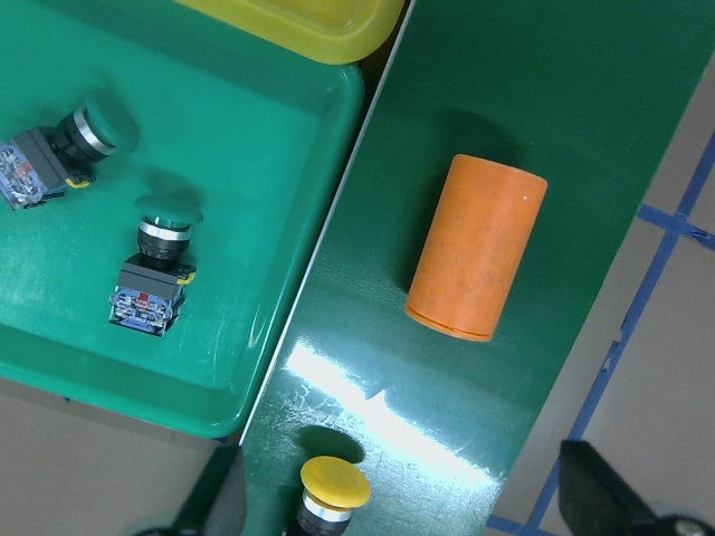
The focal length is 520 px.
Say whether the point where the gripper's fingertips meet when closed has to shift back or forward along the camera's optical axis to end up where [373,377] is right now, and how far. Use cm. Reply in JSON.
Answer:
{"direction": "forward", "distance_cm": 12.0}

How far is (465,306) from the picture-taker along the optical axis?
0.242 metres

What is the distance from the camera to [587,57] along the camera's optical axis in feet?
0.835

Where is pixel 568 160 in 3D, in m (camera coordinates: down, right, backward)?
(-0.055, 0.106, -0.264)

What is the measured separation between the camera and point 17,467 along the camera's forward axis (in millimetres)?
353

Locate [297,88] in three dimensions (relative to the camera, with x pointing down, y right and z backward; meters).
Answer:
(-0.109, -0.038, -0.315)

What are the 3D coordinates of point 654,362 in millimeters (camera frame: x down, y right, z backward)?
(67, 210, -370)

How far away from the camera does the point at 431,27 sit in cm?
24.8

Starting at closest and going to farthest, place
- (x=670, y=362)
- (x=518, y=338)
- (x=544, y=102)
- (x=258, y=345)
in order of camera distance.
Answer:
(x=544, y=102), (x=518, y=338), (x=258, y=345), (x=670, y=362)

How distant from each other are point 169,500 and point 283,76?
298mm

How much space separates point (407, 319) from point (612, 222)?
4.65 inches

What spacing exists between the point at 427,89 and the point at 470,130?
1.15 inches

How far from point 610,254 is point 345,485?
0.187 meters

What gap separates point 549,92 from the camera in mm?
257

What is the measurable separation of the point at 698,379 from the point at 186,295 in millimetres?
365

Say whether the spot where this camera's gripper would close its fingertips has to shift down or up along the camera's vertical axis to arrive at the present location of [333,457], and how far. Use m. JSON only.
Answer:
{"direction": "down", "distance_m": 0.047}

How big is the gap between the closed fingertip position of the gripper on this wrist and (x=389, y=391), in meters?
0.123

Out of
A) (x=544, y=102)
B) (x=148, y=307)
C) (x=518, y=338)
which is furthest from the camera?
(x=148, y=307)

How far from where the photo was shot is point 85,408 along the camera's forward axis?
349 millimetres

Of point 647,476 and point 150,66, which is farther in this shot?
point 647,476

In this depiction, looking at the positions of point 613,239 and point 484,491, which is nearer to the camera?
point 613,239

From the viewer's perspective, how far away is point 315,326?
27.3 cm

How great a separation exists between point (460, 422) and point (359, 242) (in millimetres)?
115

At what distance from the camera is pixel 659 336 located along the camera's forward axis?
0.366 metres

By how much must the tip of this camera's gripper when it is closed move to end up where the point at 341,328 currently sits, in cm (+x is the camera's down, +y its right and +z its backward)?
(-2.6, -2.2, -11.4)

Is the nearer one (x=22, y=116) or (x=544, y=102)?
(x=544, y=102)

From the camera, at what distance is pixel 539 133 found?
0.855ft
